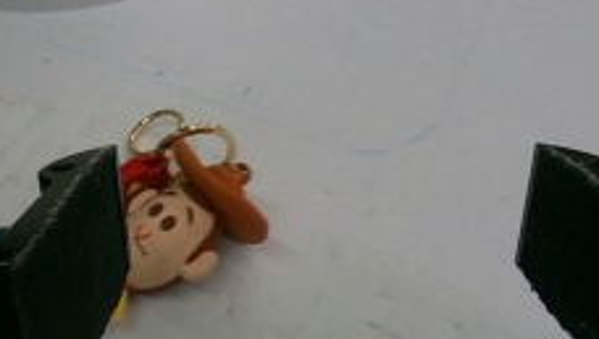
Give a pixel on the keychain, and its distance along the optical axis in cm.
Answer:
(182, 214), 16.1 cm

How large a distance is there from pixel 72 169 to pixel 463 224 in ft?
0.456

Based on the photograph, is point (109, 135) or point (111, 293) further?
point (109, 135)

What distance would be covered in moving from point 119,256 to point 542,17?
24.9 centimetres

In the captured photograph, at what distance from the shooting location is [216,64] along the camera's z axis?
245 mm

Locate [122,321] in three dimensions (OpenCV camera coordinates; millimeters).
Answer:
(-52, 45, 164)

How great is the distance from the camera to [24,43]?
0.248 m

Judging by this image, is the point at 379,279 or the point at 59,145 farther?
the point at 59,145

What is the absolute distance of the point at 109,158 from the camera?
0.336 feet

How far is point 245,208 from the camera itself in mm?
163

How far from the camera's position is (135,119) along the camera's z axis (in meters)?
0.221

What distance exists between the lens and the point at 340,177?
0.679 ft

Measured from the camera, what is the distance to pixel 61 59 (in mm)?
242

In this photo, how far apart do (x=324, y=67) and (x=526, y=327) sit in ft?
0.435

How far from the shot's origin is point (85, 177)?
9.2 cm

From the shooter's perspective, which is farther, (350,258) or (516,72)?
(516,72)

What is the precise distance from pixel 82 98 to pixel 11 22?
0.066 metres

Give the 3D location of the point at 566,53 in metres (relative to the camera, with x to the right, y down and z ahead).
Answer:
(0.119, -0.051, 0.264)
